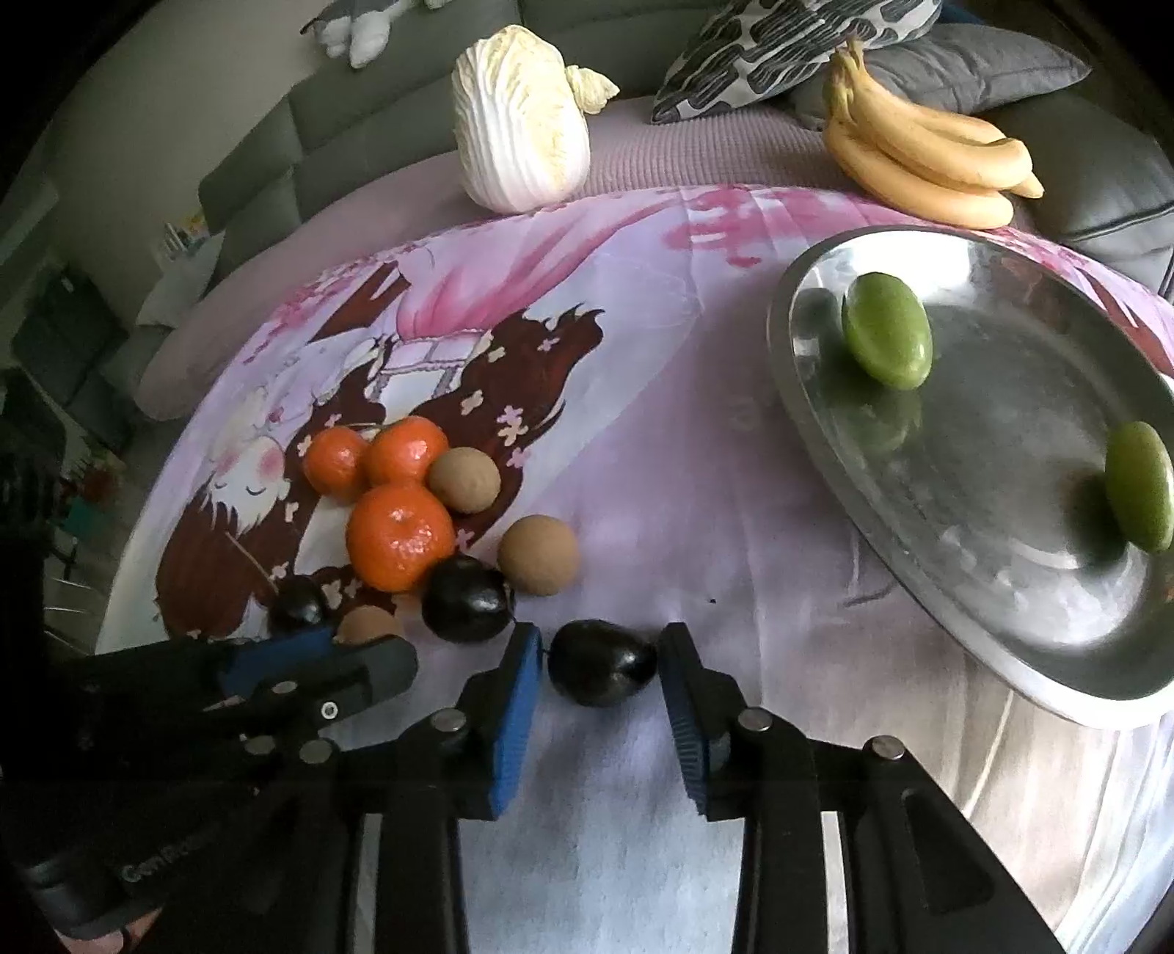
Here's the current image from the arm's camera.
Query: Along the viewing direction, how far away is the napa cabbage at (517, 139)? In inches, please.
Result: About 10.2 inches from the camera.
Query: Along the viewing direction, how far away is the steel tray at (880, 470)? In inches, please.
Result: About 5.2 inches from the camera.
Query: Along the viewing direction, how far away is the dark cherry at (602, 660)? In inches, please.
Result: About 4.6 inches from the camera.
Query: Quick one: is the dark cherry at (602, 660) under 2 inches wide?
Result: yep
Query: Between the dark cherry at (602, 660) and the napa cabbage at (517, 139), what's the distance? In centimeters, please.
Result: They're about 37.2 centimeters apart.
